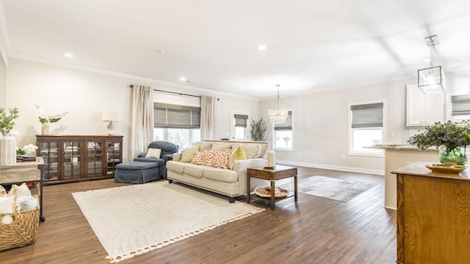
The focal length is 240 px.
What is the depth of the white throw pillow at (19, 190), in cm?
258.2
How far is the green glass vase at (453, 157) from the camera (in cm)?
179.1
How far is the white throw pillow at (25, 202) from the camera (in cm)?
234.4
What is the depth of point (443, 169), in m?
1.693
